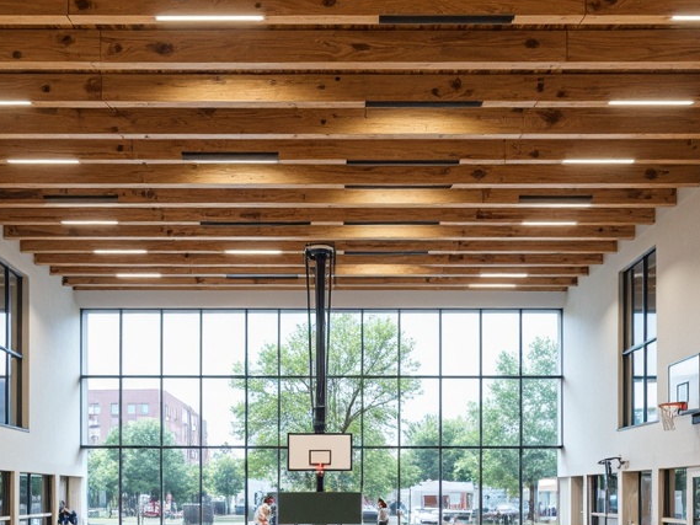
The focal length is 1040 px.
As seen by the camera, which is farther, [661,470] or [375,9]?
[661,470]

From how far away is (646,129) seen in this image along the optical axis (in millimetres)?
17114

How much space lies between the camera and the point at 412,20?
1262 centimetres

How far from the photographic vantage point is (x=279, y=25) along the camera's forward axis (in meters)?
13.6

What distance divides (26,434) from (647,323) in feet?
51.3

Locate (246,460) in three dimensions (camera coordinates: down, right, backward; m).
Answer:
(6.19, -3.23, -32.08)

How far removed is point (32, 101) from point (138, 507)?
63.3 feet

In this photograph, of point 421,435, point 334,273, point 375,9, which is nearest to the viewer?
point 375,9

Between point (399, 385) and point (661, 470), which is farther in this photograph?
point (399, 385)

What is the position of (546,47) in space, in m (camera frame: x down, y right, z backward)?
(-2.81, 2.58, -14.17)

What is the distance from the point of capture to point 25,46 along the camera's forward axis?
45.8ft

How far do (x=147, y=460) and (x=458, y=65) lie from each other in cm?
2120

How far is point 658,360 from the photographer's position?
23428 mm

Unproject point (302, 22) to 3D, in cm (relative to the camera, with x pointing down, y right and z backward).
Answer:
(-283, -58, -1266)

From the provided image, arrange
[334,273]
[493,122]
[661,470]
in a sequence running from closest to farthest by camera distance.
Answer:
[493,122], [661,470], [334,273]

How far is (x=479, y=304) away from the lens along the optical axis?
32561mm

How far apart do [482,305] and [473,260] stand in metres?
4.71

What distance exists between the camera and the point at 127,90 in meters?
15.3

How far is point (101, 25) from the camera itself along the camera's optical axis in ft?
42.9

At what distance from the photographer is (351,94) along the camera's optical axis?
51.1 feet

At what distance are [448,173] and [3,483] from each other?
523 inches

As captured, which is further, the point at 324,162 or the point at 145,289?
the point at 145,289

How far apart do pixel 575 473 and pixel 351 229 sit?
12.0m
